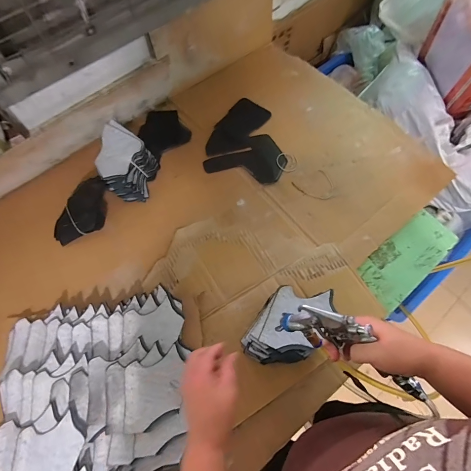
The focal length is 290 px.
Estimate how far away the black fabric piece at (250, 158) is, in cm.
68.0
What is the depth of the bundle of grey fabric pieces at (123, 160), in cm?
63.6
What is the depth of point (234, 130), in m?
0.721
